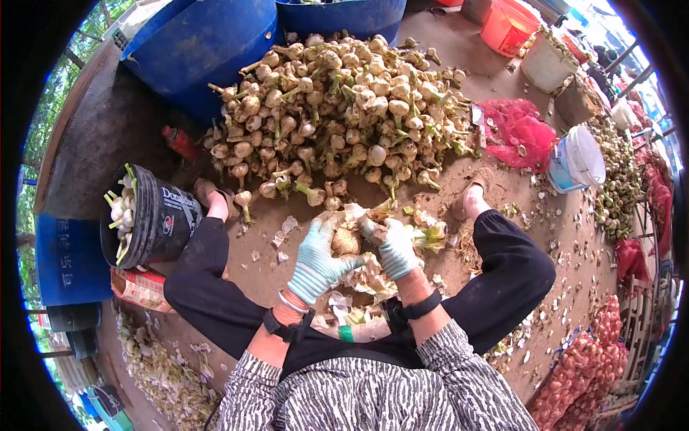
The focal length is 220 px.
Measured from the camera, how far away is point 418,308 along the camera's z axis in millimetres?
326

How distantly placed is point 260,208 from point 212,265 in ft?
1.052

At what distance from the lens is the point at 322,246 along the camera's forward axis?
318 millimetres

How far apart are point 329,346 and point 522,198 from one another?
0.853m

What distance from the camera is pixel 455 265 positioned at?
0.665 m

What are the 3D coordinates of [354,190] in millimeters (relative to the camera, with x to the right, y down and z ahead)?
(8, -110, 712)

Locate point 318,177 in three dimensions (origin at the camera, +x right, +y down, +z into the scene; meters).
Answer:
(-0.108, -0.153, 0.693)

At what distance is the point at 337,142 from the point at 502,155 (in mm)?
630

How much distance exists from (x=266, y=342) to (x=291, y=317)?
59 millimetres

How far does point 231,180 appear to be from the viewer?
700mm

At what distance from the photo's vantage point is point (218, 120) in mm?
627

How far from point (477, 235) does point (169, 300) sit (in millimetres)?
704

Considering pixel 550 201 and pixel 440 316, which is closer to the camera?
pixel 440 316

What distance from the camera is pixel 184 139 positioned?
24.13 inches

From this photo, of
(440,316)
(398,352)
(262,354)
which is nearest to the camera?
(262,354)

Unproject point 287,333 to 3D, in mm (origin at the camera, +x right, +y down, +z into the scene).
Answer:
(-97, 163, 292)

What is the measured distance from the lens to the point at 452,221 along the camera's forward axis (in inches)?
26.91

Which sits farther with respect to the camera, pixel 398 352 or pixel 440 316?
pixel 398 352

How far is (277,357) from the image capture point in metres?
0.282

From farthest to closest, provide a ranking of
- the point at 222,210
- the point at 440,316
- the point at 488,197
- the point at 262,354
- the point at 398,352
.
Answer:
the point at 488,197 > the point at 222,210 > the point at 398,352 > the point at 440,316 > the point at 262,354

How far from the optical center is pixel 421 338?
32.0 cm

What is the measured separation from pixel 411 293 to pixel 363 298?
13.47 inches

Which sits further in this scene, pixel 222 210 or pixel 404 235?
pixel 222 210
